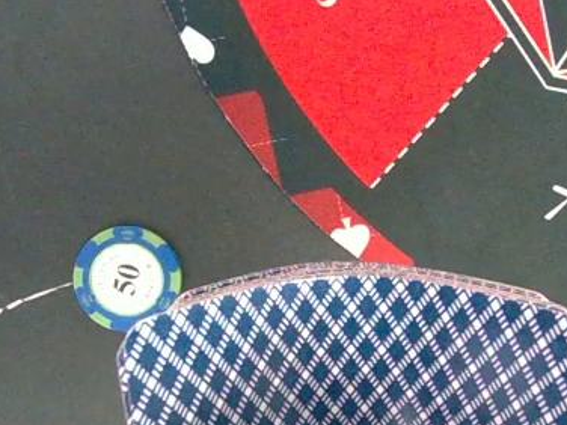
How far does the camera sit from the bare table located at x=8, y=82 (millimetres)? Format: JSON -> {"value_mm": 238}
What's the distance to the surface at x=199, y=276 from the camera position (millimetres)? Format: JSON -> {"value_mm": 230}
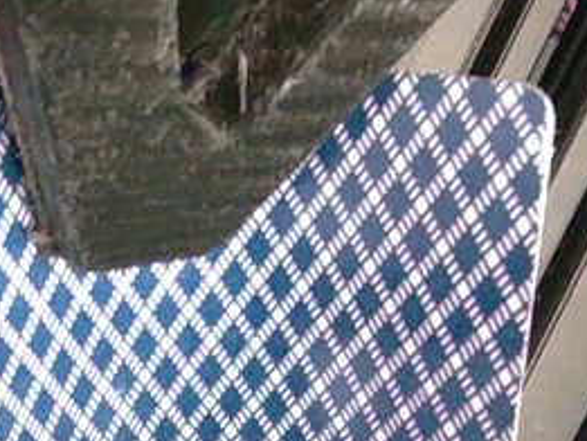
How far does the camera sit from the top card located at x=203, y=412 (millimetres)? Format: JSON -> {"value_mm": 78}
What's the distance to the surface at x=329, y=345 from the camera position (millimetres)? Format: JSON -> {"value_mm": 77}
